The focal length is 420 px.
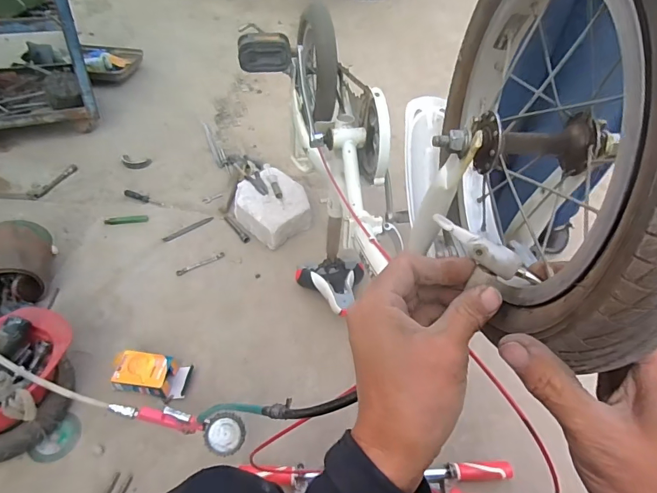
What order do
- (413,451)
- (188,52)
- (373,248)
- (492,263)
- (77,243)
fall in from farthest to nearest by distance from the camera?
(188,52)
(77,243)
(373,248)
(492,263)
(413,451)

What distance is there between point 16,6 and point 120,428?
1.344 m

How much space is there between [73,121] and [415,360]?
5.477 ft

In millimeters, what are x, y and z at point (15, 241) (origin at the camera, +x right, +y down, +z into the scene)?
(-750, -11, 982)

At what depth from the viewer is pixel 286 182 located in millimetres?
1284

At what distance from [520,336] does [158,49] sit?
2.299 metres

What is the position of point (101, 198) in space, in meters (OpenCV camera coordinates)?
(-0.733, -0.154, 1.325)

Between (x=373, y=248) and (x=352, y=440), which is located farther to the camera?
(x=373, y=248)

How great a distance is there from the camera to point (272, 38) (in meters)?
0.760

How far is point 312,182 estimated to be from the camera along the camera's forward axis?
1483mm

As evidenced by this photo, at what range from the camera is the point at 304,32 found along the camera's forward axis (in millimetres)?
1062

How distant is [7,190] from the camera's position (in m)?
1.310

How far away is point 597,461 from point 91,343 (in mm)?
1017

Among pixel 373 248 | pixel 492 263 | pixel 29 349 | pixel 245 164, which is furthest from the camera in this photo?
pixel 245 164

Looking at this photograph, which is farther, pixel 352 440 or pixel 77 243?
pixel 77 243

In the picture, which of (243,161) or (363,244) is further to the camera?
(243,161)

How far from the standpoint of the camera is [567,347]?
8.56 inches

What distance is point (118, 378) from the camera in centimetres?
87.0

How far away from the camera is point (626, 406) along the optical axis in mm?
218

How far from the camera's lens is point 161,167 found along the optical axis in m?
1.459

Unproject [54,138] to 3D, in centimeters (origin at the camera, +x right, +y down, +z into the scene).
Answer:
(-97.1, -38.1, 145.3)

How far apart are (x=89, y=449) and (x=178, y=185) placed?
84.6cm

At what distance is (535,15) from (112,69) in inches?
79.93
